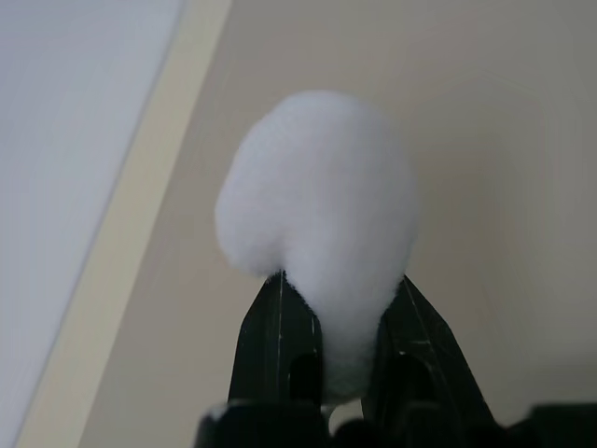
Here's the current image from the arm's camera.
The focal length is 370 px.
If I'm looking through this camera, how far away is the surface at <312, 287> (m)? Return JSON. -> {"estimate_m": 0.067}
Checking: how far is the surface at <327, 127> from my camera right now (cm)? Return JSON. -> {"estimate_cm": 6.5}
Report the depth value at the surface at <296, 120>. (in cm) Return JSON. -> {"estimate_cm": 7.0}
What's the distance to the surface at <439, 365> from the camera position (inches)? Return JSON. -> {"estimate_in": 2.4}
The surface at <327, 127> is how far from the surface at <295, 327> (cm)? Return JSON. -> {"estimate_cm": 3.5}
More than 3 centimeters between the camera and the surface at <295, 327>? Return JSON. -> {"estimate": true}
